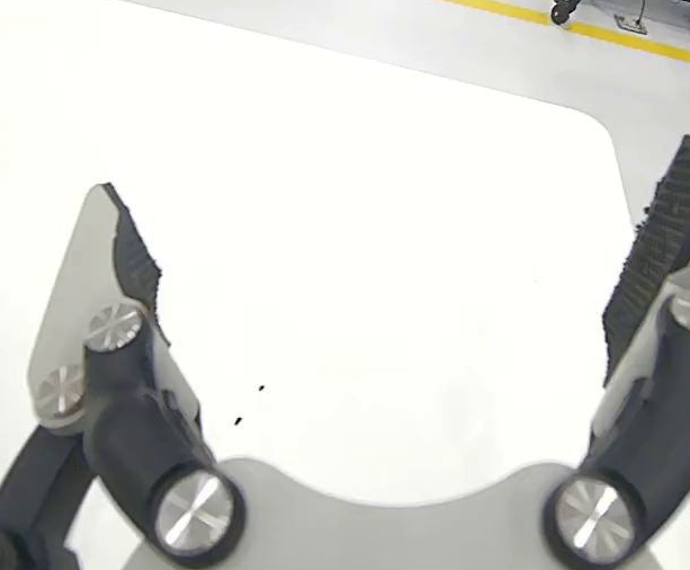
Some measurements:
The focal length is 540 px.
Between point column 110, row 304 and point column 334, row 216, the greater distance from the camera belongs to point column 334, row 216.
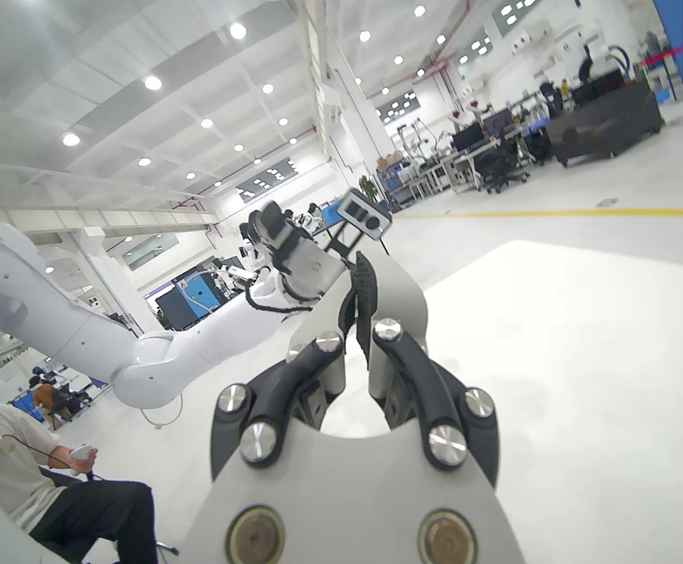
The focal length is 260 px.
Between point column 129, row 269 and point column 356, row 203, the greater distance from the camera belongs to point column 129, row 269.
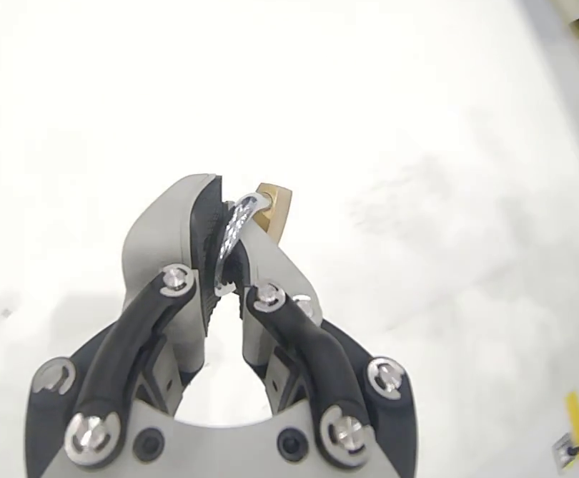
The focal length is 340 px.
Between point column 204, row 191 and point column 24, row 114, the greater distance from the camera belongs to point column 24, row 114.
